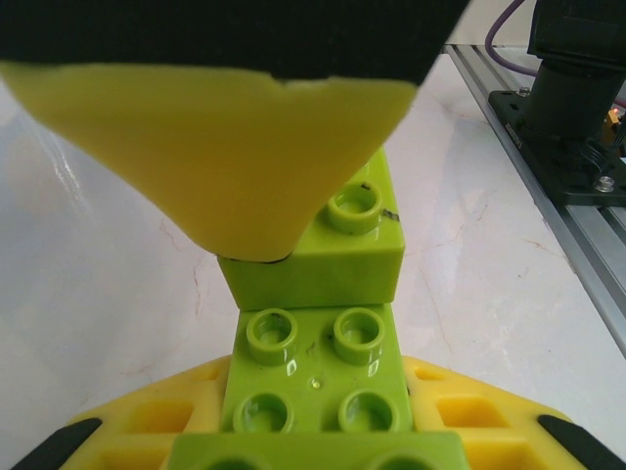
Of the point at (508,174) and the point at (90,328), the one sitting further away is the point at (508,174).
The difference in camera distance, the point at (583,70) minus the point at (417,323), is 8.8 cm.
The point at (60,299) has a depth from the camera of 21.7 cm.
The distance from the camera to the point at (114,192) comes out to 29.6 cm.
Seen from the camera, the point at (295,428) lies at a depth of 6.1 cm.
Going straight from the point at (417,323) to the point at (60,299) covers 20.0 cm.
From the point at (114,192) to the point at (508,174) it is 31.5 cm.
